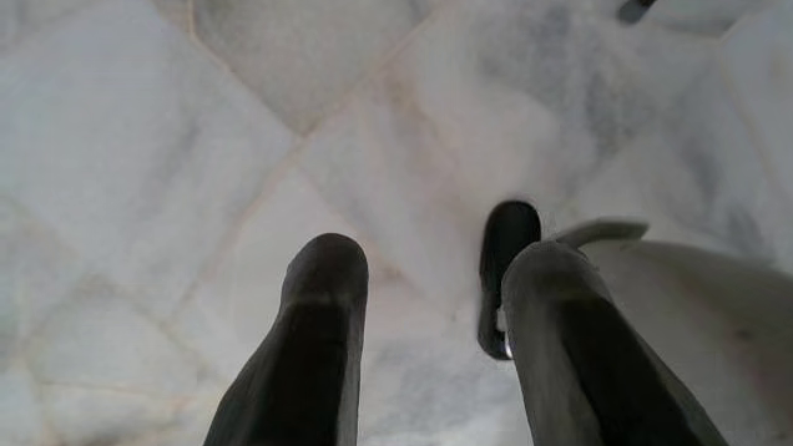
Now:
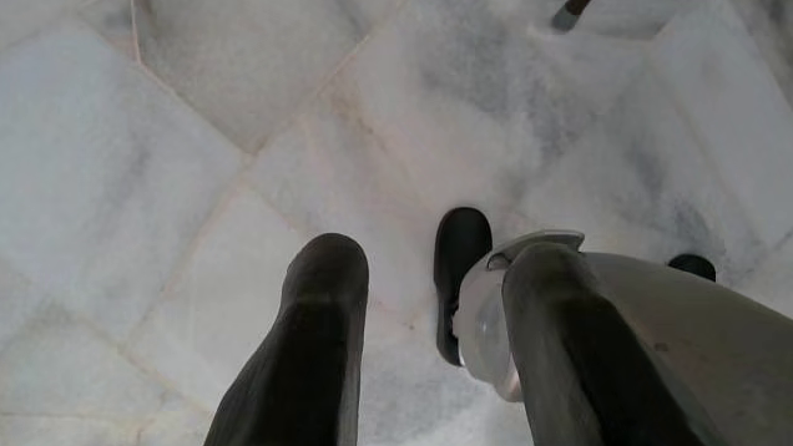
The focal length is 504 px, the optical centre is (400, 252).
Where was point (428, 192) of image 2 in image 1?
[478, 183]
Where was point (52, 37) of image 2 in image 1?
[107, 6]
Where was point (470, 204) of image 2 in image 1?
[521, 198]
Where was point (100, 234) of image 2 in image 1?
[146, 209]
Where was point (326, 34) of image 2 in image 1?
[384, 15]
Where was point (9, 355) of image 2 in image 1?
[52, 325]
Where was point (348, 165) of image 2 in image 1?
[399, 151]
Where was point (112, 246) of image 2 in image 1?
[158, 221]
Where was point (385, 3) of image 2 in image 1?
out of view
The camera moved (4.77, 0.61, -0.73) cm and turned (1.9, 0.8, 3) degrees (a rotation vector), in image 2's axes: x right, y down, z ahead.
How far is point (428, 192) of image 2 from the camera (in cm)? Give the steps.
Match in image 1: (478, 183)
Lens distortion: small
Corrected for the turn = (478, 183) rotated by (-1.9, -0.8, -3) degrees = (467, 196)
Parallax in x = 467 - 428 = 39 px
Pixels from centre = 467 - 400 = 67 px
Depth = (focal length * move right - pixels from centre * move ahead) / parallax = (504 * 4.77 - 67 * (-0.73)) / 39 = (2404.08 - (-48.91)) / 39 = 2452.99 / 39 = 62.9 cm
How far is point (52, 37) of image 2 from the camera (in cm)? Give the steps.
Match in image 1: (107, 6)
Lens distortion: small
Corrected for the turn = (107, 6) rotated by (-1.9, -0.8, -3) degrees = (90, 40)
Parallax in x = 90 - 52 = 38 px
Pixels from centre = 90 - 400 = -310 px
Depth = (focal length * move right - pixels from centre * move ahead) / parallax = (504 * 4.77 - (-310) * (-0.73)) / 38 = (2404.08 - 226.3) / 38 = 2177.78 / 38 = 57.3 cm
